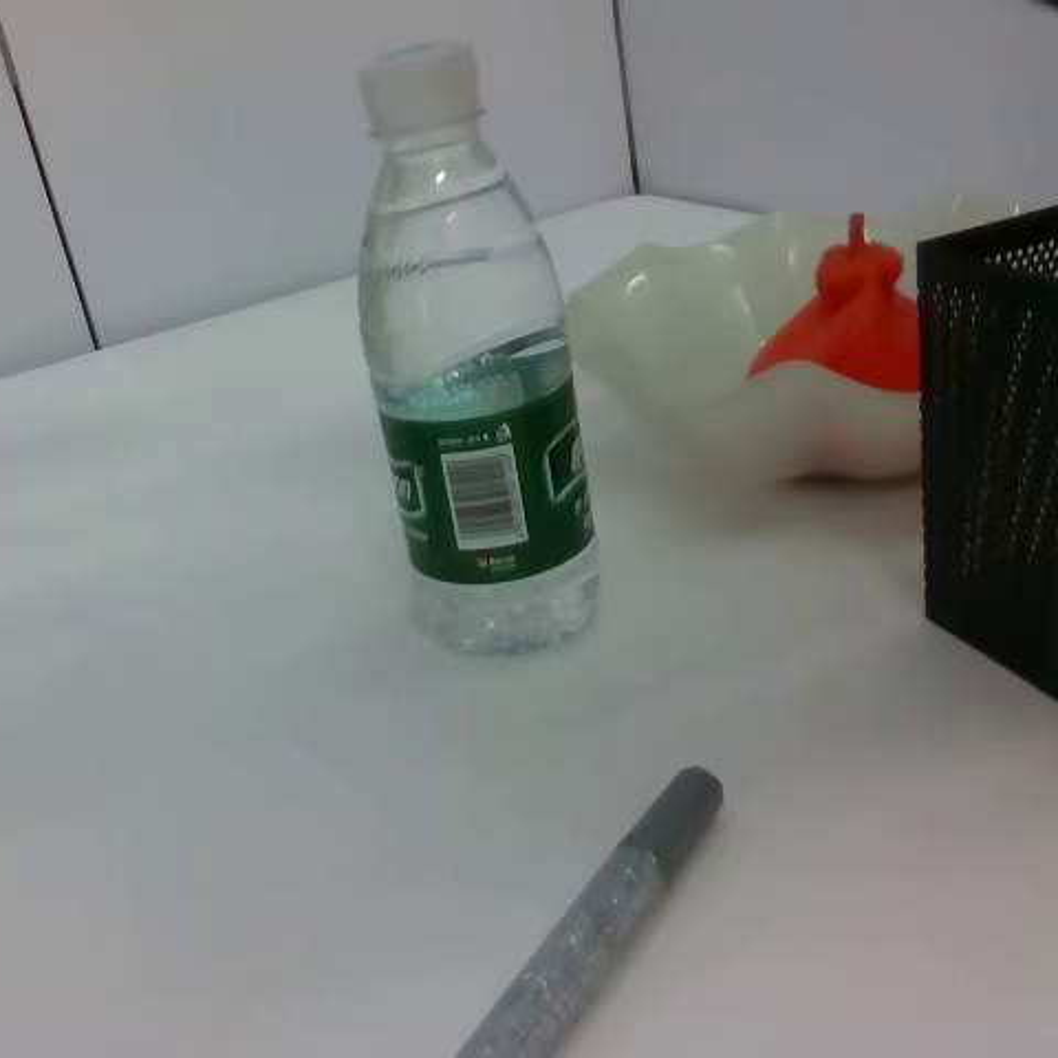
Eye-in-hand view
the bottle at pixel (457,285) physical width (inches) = 2.2
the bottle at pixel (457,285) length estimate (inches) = 6.9
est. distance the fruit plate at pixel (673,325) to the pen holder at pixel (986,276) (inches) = 10.3
